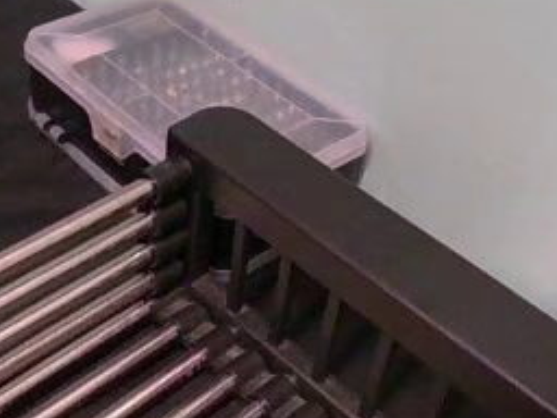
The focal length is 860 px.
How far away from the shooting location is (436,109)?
1.210 ft

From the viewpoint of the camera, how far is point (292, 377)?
0.32 meters

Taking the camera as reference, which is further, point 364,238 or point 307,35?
point 307,35

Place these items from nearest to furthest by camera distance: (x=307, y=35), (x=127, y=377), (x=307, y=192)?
(x=307, y=192) < (x=127, y=377) < (x=307, y=35)

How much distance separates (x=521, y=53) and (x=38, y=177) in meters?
0.23

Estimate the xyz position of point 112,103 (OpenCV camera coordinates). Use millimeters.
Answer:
(-75, -48, 393)

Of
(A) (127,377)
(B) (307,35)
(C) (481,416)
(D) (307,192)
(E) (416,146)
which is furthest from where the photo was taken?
(B) (307,35)

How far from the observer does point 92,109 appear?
39.2 centimetres

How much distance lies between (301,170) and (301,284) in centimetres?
4.2

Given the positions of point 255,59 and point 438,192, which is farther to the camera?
point 255,59

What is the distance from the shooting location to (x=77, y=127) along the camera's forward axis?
1.355 feet

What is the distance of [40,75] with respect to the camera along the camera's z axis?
42.2 cm

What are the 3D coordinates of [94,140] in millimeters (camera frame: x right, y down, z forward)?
(-86, -32, 406)

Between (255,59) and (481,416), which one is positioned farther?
(255,59)

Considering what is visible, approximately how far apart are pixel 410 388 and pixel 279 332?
55mm

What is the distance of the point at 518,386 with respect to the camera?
0.24m

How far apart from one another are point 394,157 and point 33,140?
184mm

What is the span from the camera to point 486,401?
0.25 meters

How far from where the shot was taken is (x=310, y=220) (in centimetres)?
28.3

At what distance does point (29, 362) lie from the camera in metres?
0.31

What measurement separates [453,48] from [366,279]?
0.417 ft

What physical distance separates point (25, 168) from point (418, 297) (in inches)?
9.36

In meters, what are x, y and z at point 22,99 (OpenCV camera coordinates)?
(-0.138, -0.059, 0.469)
